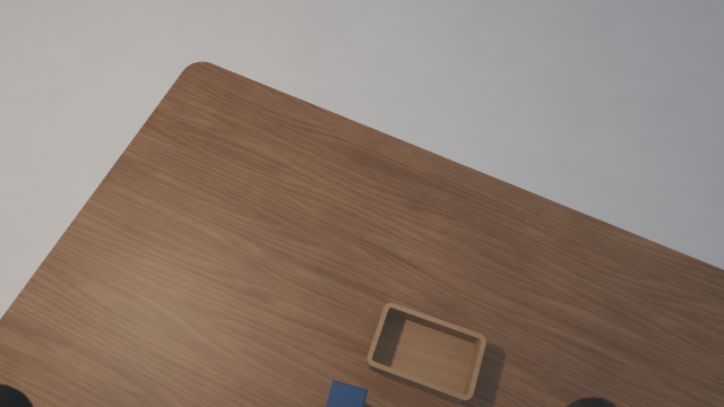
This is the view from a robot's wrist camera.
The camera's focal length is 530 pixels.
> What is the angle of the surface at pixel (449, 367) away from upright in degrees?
90°
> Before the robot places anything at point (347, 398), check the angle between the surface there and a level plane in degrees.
0°
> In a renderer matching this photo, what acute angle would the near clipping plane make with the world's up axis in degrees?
66°
